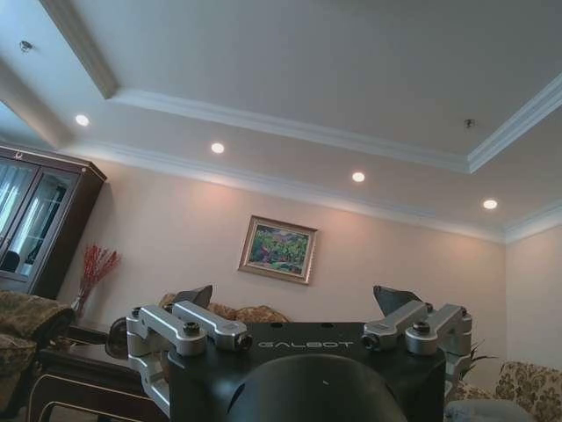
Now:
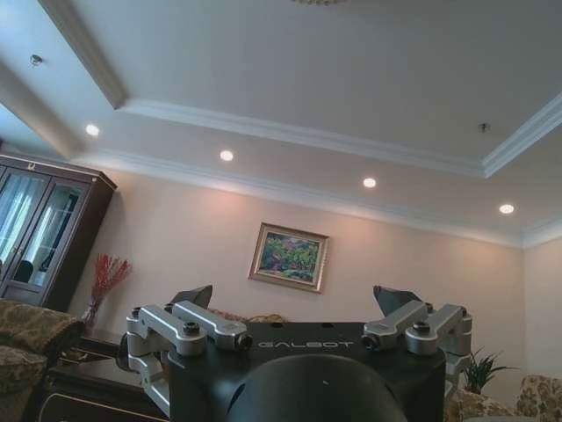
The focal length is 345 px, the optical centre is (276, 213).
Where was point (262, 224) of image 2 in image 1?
[252, 217]
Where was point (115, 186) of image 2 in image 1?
[105, 177]
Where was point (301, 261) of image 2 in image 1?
[290, 254]
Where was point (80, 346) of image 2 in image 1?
[69, 335]
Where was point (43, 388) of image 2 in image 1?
[31, 373]
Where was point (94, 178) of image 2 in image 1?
[83, 168]
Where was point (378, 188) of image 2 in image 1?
[366, 182]
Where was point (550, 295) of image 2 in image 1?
[529, 288]
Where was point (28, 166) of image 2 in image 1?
[15, 155]
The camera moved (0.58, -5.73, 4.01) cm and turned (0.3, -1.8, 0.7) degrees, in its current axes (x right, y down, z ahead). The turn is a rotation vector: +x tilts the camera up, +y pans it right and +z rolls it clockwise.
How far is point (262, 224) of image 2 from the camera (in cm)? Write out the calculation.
Same point in image 1: (252, 217)
Lens distortion: small
With the camera's turn undone = (252, 217) rotated by (-0.3, 1.8, -0.7) degrees = (263, 219)
Parallax in y = 219 - 224 = -5 px, too small to triangulate
Depth by eye ≈ 390.4 cm
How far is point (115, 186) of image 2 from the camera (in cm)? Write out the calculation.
Same point in image 1: (105, 177)
Lens distortion: small
With the camera's turn undone = (105, 177) rotated by (-0.3, 1.8, -0.7) degrees = (118, 181)
Parallax in y = 181 - 186 = -5 px, too small to triangulate
Depth by eye ≈ 399.9 cm
